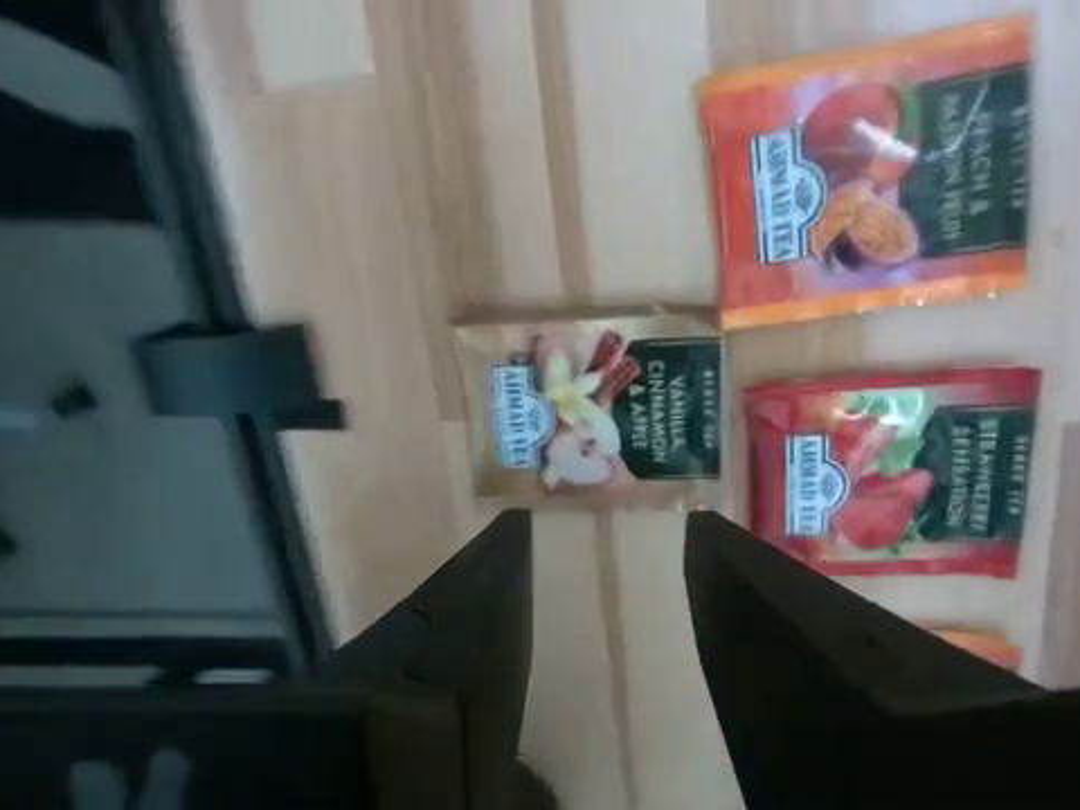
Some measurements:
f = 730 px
Quick check: width of the red strawberry sachet at pixel (889, 451), in inches? Just the number. Answer: 2.9
Find the distance between the red strawberry sachet at pixel (889, 451) and the camera. (in inches) Just the number. Answer: 8.0
